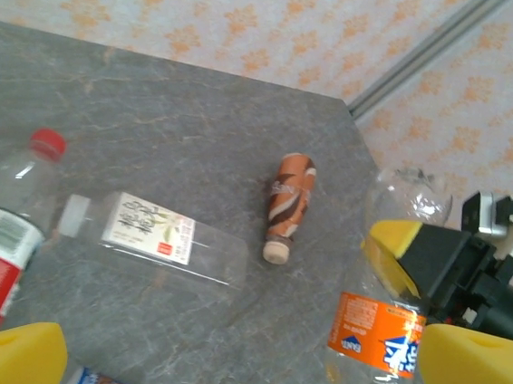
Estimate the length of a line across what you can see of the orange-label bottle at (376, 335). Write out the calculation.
True size ~ 4.9 cm
Endpoints: (368, 364), (386, 304)
Size in pixels = sqrt((386 - 368)**2 + (364 - 304)**2) = 63 px
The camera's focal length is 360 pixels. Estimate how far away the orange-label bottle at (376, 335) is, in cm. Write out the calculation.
Distance = focal length * true size / size in pixels = 360 * 4.9 / 63 = 28.0 cm
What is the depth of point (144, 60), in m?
0.528
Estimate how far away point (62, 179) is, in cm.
37.6
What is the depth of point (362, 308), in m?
0.291
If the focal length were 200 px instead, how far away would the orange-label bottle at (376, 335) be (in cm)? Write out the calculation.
Distance = focal length * true size / size in pixels = 200 * 4.9 / 63 = 15.6 cm
